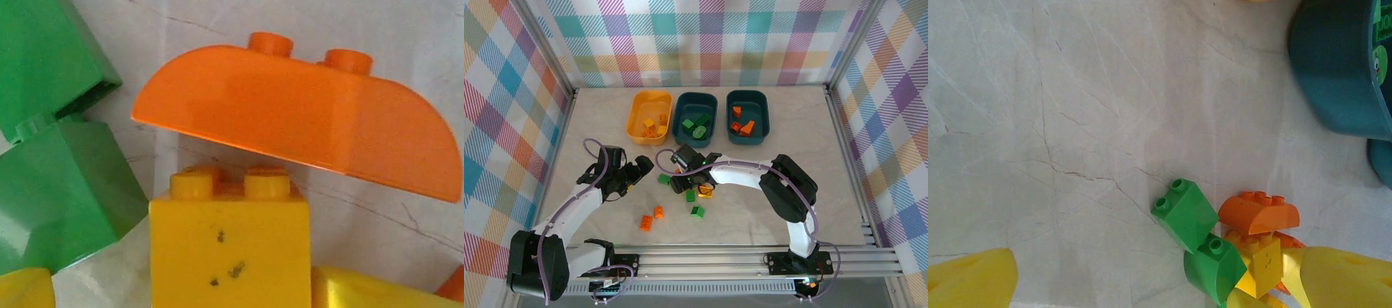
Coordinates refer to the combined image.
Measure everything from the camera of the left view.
Before grasping the orange arched plastic brick at pixel x=297, y=123, what lateral and vertical alignment move is needed (centimeters)?
2.2 centimeters right, then 3.8 centimeters up
In gripper-forward terms, how far away is the orange arched plastic brick at pixel x=297, y=123 from the tips (centimeters)?
approx. 0.5 centimeters
Distance and direction, both horizontal and vertical, from the gripper's aim to the yellow square plastic brick at pixel x=229, y=286 (centimeters)?
1.0 centimeters right, then 0.8 centimeters up
